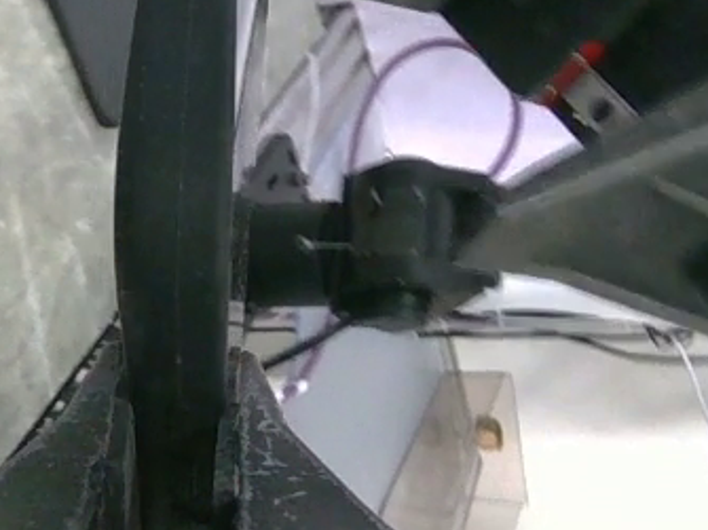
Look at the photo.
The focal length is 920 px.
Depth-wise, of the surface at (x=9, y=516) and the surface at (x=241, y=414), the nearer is the surface at (x=9, y=516).
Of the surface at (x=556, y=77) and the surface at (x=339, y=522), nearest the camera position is the surface at (x=339, y=522).
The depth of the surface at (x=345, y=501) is 8.7 cm.
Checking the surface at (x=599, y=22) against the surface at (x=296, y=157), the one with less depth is the surface at (x=599, y=22).
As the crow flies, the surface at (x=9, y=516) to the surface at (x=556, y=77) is 18.2 cm.
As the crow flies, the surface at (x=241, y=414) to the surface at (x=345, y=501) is 2.6 cm.
